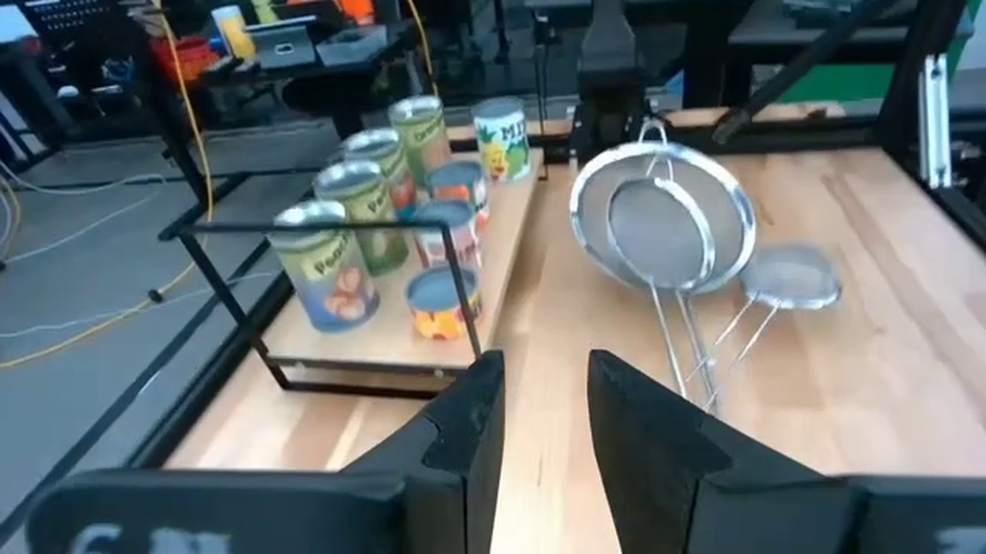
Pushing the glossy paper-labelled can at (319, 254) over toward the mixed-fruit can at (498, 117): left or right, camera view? right
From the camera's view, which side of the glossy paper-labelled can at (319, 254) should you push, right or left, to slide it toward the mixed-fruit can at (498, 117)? left
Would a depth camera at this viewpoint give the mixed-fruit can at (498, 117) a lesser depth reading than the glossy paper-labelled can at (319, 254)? no
